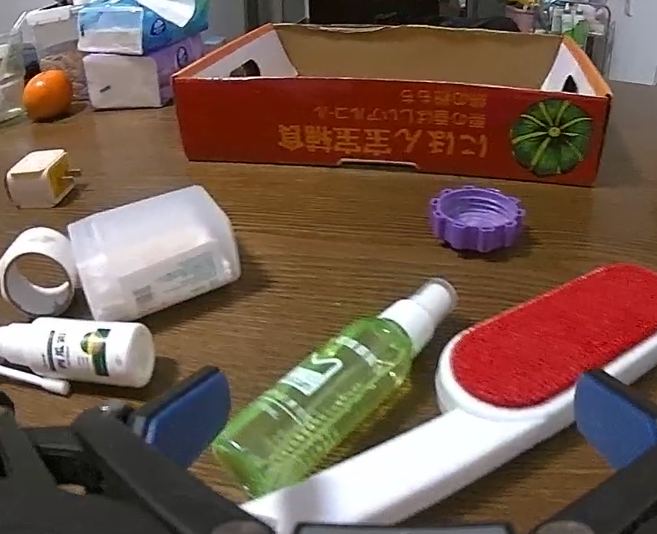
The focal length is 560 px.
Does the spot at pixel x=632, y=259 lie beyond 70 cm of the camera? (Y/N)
N
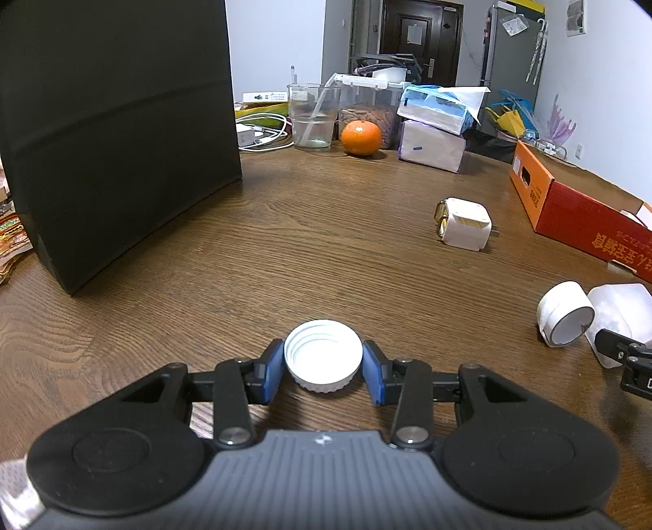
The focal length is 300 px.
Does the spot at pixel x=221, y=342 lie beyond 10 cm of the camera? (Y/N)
Y
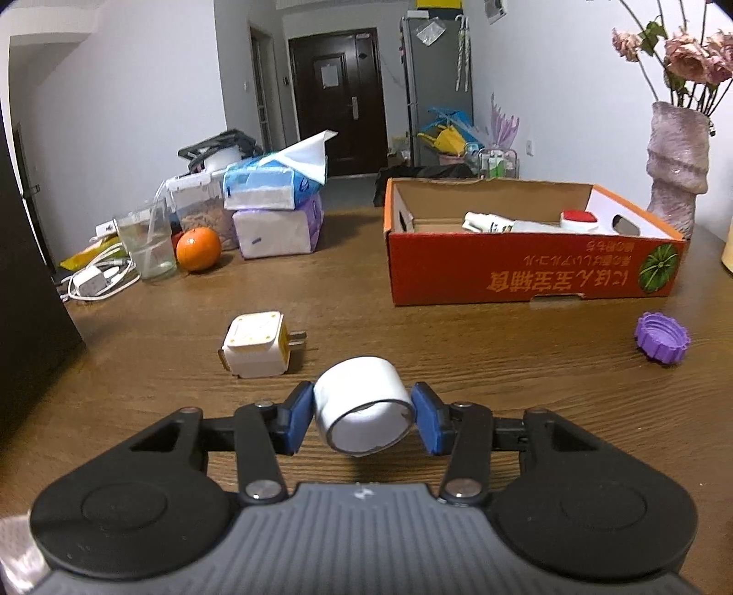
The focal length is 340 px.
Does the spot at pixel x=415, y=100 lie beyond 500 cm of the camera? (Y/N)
N
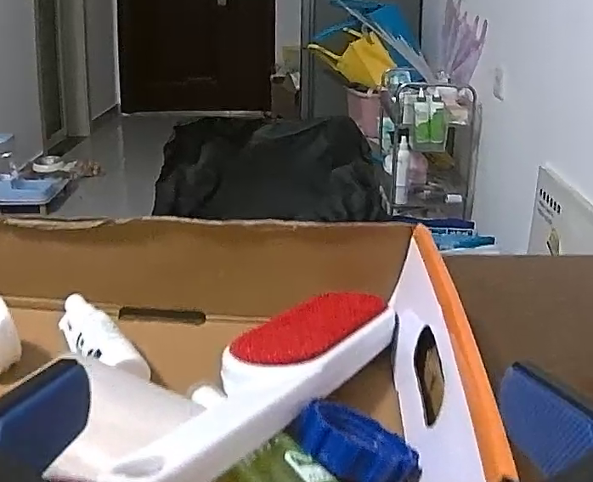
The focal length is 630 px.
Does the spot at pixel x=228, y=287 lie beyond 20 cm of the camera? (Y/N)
Y
